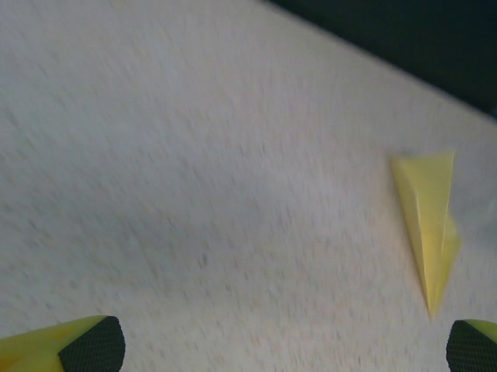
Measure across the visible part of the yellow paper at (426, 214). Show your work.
Physical size ≈ 18.5 cm
Edge pixels: (422, 156), (435, 313)
Size in pixels = √((435 − 422)² + (313 − 156)²) = 158 px
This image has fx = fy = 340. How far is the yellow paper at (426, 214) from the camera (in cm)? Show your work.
Distance from the camera = focal length × physical size / size in pixels = 340 × 18.5 / 158 = 39.8 cm
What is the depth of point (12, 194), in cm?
24.4
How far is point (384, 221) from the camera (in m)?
0.395
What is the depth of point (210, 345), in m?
0.256
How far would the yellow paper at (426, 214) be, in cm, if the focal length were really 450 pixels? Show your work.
Distance from the camera = focal length × physical size / size in pixels = 450 × 18.5 / 158 = 52.7 cm
